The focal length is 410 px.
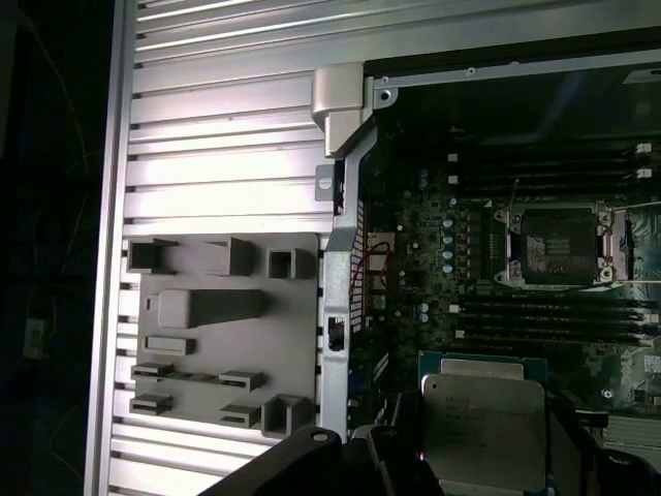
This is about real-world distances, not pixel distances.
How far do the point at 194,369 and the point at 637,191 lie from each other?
431mm

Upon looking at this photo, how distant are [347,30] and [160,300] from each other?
320mm

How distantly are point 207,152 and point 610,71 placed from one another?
1.221ft

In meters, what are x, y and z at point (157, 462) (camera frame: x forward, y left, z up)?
(0.435, 0.183, -0.221)

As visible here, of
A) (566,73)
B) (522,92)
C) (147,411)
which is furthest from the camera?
(147,411)

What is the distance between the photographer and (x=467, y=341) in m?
0.336

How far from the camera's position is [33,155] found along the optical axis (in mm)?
1626

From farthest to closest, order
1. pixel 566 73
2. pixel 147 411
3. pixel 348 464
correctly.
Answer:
pixel 147 411
pixel 566 73
pixel 348 464

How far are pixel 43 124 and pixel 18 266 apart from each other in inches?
22.57

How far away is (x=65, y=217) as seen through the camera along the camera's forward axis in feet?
5.123

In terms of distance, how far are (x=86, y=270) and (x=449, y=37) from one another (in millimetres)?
1549

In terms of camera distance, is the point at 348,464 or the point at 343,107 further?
the point at 343,107

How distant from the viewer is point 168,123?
0.470 meters

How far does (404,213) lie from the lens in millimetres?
363

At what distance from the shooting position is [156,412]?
0.412m

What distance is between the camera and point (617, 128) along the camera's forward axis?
0.306 m

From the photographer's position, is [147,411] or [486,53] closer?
[486,53]

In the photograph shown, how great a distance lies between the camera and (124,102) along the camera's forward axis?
48.7cm

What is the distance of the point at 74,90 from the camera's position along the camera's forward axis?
1586 mm

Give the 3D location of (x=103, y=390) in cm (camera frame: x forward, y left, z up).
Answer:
(46.1, 25.5, -15.2)

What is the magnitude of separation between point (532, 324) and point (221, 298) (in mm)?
253

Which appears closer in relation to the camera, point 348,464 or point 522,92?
point 348,464

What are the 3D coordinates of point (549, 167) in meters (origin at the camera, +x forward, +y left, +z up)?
(0.334, -0.182, 0.072)
